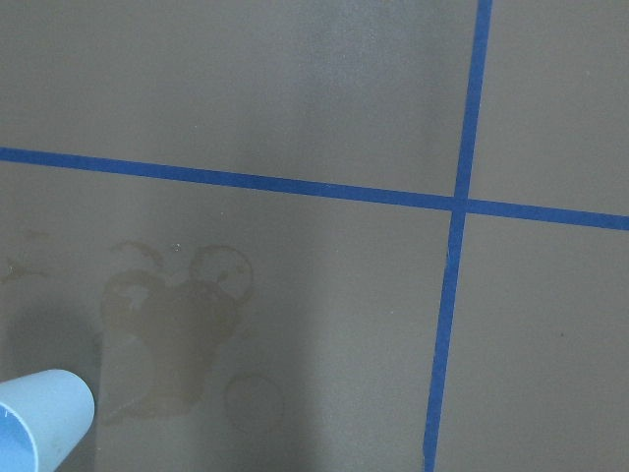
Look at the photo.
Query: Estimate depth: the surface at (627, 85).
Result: Around 31.7 cm.
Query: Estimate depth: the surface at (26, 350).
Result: Around 34.0 cm.
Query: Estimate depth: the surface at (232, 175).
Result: Around 32.9 cm.
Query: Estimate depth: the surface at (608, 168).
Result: Around 31.9 cm.
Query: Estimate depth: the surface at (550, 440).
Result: Around 32.6 cm.
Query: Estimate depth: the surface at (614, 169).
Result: Around 31.9 cm.
